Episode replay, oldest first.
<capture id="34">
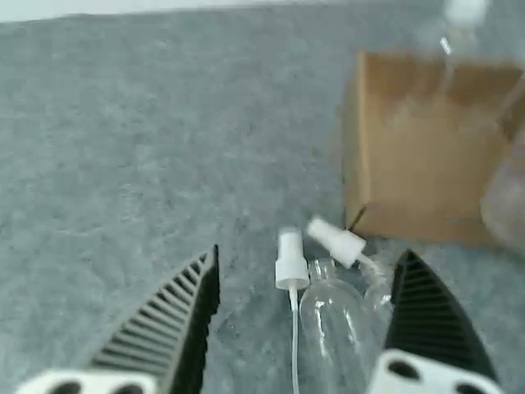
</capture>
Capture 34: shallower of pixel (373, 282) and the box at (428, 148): pixel (373, 282)
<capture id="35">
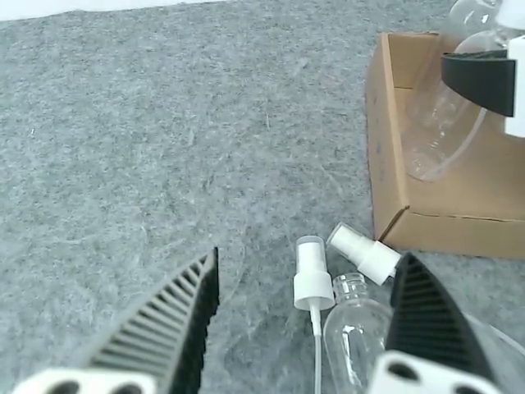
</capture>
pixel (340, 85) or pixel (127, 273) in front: pixel (127, 273)
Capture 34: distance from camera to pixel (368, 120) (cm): 34.0
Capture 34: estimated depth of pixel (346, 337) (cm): 24.5
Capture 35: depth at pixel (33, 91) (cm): 31.9
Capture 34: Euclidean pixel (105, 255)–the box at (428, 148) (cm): 27.8
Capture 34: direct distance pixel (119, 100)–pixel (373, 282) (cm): 27.2
